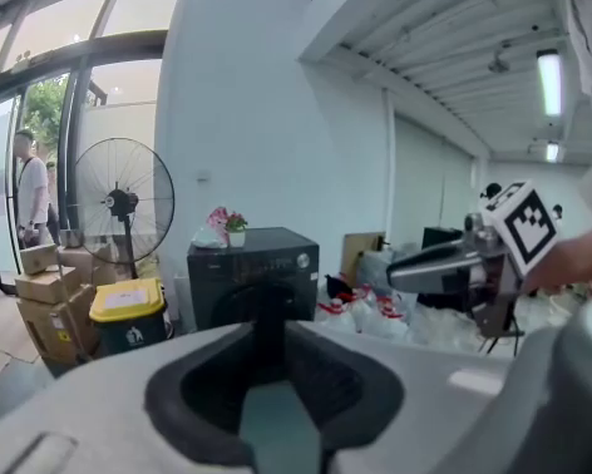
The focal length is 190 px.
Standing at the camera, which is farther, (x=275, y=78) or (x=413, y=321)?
(x=413, y=321)

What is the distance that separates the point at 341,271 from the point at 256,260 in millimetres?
1404

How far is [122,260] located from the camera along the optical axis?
0.94 meters

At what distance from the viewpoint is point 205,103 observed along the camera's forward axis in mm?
1105

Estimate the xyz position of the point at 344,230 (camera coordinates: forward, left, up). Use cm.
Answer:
(188.2, -47.9, 6.7)

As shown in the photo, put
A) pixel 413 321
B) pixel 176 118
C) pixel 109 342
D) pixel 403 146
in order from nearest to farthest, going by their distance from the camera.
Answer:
pixel 109 342
pixel 176 118
pixel 413 321
pixel 403 146

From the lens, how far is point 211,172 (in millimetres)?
1254

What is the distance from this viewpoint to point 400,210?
95.58 inches

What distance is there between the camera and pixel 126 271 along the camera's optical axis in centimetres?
105.4

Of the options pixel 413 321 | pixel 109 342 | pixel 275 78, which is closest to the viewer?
pixel 109 342

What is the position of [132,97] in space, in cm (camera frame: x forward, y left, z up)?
(105.8, 142.1, 128.1)

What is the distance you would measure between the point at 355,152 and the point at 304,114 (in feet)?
2.08

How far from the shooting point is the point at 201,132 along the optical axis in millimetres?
1151

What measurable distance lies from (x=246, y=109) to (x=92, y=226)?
147.4 cm

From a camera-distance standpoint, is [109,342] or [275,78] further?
[275,78]

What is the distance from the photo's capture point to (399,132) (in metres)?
2.21

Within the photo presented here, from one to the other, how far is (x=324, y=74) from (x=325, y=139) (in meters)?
0.67

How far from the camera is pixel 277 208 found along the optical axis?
1529mm

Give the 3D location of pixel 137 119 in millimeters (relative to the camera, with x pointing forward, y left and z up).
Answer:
(1133, 1360, 1050)

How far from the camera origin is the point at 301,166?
1543mm

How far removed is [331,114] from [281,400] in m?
2.20

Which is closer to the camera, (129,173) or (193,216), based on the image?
(129,173)

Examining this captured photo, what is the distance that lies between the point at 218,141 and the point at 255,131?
296 millimetres
